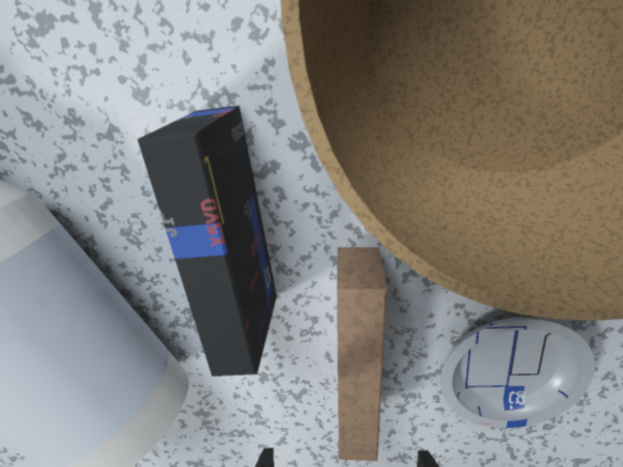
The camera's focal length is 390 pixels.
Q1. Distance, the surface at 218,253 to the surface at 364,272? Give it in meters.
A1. 0.054

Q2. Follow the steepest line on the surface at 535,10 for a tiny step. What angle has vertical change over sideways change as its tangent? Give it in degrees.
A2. 0

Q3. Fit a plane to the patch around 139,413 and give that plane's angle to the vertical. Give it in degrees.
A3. 30

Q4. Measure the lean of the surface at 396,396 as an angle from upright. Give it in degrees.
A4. 90

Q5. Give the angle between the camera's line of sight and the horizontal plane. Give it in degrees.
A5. 64

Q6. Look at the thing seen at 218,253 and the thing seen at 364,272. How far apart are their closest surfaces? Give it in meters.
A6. 0.026

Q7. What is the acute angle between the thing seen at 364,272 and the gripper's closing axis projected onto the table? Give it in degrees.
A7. 88

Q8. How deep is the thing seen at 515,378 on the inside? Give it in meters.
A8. 0.007

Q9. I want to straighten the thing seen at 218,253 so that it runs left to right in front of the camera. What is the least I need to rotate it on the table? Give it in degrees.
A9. 83

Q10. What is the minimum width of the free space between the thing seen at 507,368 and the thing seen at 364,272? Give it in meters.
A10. 0.028

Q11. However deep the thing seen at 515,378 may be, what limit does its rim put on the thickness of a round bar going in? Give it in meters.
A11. 0.053

